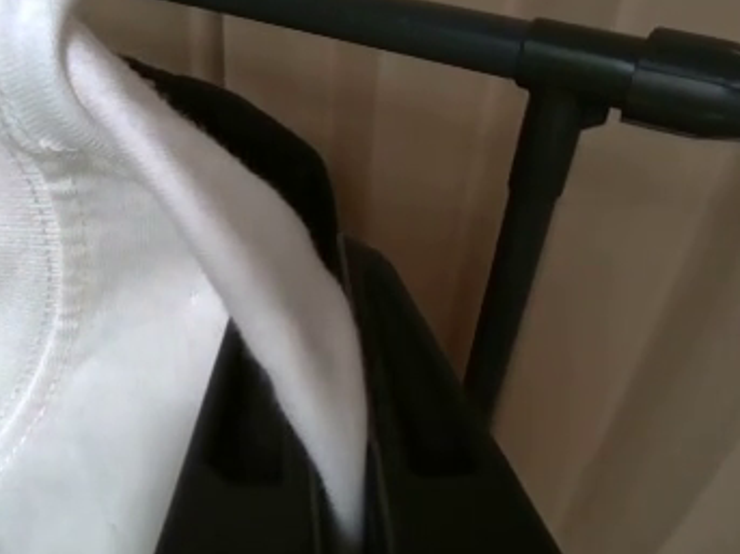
- Find how much deeper the point at (613, 501) is than the point at (628, 59) in this image. In millimeters, please.
= 628
- Is the point at (693, 89) further away from the camera than the point at (672, 423)? Answer yes or no.
= No
- How far off is the point at (434, 231) from whoever took this picture? In millimeters, please.
= 787
- How far does the point at (434, 231) sit from the point at (361, 82)? In millimeters, please.
= 180
- What's the range from the camera to the point at (177, 37)? In millimeters, please.
= 786
